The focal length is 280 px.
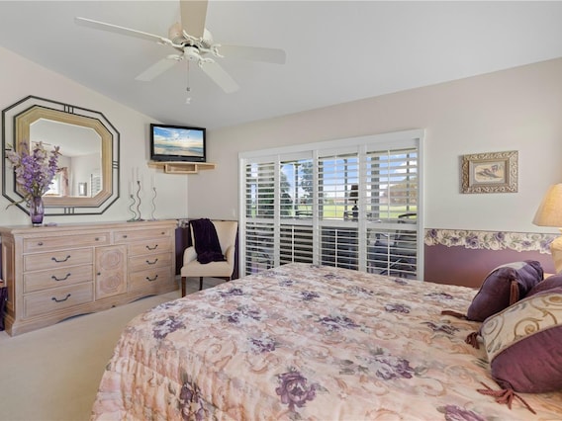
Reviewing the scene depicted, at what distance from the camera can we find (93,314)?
10.5 ft

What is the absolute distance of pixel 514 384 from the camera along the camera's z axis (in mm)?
859

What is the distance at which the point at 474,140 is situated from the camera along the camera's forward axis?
2572 millimetres

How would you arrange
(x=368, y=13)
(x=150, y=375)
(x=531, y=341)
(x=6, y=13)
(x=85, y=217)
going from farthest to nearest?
(x=85, y=217)
(x=6, y=13)
(x=368, y=13)
(x=150, y=375)
(x=531, y=341)

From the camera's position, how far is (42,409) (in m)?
1.77

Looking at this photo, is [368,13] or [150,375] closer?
[150,375]

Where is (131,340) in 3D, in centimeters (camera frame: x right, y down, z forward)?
(-71, 61, 135)

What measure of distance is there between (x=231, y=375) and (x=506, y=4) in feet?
8.89

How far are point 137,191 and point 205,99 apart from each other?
170 cm

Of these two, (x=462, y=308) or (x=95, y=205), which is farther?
(x=95, y=205)

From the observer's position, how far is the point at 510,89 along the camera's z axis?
7.93 ft

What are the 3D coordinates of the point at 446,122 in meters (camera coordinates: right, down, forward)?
(1.60, -0.85, 2.71)

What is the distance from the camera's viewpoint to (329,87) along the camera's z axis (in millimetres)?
3051

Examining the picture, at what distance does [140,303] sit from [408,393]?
3.51 m

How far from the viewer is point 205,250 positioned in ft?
12.7

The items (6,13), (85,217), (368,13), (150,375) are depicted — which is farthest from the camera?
(85,217)

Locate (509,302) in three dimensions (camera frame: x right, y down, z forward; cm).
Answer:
(105, 42, 128)

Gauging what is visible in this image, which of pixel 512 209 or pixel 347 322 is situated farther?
pixel 512 209

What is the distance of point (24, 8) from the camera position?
245 cm

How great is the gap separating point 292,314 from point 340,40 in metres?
2.20

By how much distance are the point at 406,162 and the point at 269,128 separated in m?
1.88

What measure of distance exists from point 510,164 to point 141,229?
4.03 meters

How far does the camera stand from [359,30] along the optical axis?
2.23 meters
